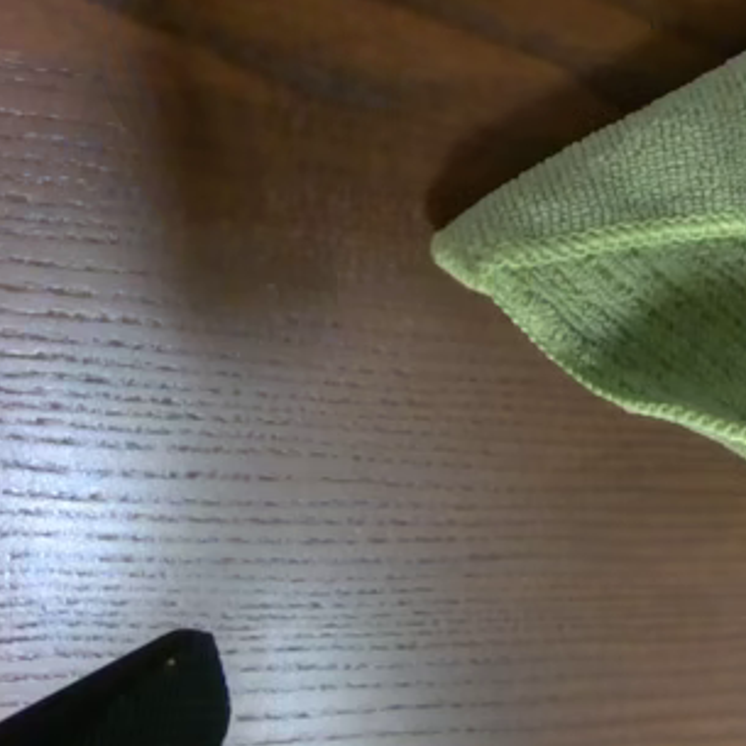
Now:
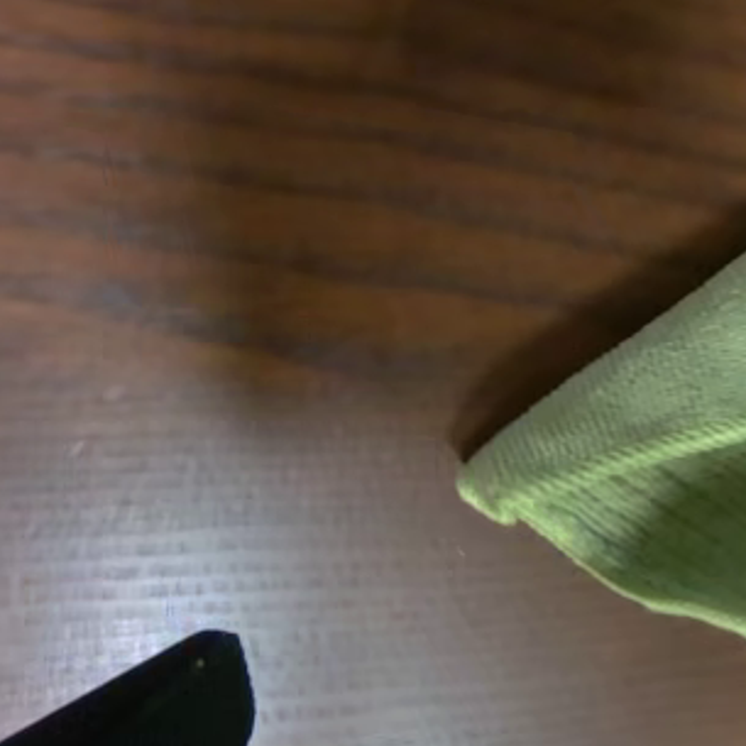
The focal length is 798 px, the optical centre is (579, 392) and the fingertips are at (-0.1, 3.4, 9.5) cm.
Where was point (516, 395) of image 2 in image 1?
[500, 160]
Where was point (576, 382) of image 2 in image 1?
[575, 149]
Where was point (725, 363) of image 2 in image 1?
[740, 147]
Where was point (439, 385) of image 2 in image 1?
[410, 127]
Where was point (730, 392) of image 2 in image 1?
[741, 180]
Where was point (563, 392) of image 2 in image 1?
[560, 158]
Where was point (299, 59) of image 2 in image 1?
out of view
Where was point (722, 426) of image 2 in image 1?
[729, 215]
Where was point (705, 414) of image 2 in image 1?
[713, 199]
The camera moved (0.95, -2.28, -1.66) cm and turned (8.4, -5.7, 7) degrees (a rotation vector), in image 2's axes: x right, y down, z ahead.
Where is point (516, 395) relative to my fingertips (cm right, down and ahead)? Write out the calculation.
Same point in image 1: (500, 160)
Lens distortion: small
Corrected for the turn = (500, 160) rotated by (-8.4, 5.7, -7) degrees = (561, 289)
Parallax in y = 289 - 395 = -106 px
Pixels from centre = 289 - 392 = -103 px
Depth = (focal length * move down - pixels from centre * move ahead) / parallax = (798 * (-2.28) - (-103) * (-1.66)) / (-106) = (-1819.44 - 170.98) / (-106) = -1990.42 / (-106) = 18.8 cm
Right of the camera = (x - centre x) * depth / focal length = (516 - 579) * 18.8 / 798 = -1.5 cm
Down from the camera = (y - centre y) * depth / focal length = (395 - 392) * 18.8 / 798 = 0.1 cm
Offset = (right, down, depth) - fingertips = (-1.5, 0.1, 18.8) - (-0.1, 3.4, 9.5) = (-1.4, -3.3, 9.3) cm
Is that point where the fingertips would close? no
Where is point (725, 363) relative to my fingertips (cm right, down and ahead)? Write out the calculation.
Same point in image 1: (740, 147)
Lens distortion: small
Corrected for the turn = (740, 147) rotated by (-8.4, 5.7, -7) degrees = (793, 244)
Parallax in y = 244 - 363 = -119 px
Pixels from centre = 244 - 392 = -148 px
Depth = (focal length * move down - pixels from centre * move ahead) / parallax = (798 * (-2.28) - (-148) * (-1.66)) / (-119) = (-1819.44 - 245.68) / (-119) = -2065.12 / (-119) = 17.4 cm
Right of the camera = (x - centre x) * depth / focal length = (725 - 579) * 17.4 / 798 = 3.2 cm
Down from the camera = (y - centre y) * depth / focal length = (363 - 392) * 17.4 / 798 = -0.6 cm
Offset = (right, down, depth) - fingertips = (3.2, -0.6, 17.4) - (-0.1, 3.4, 9.5) = (3.3, -4.0, 7.9) cm
Is that point where the fingertips would close? no
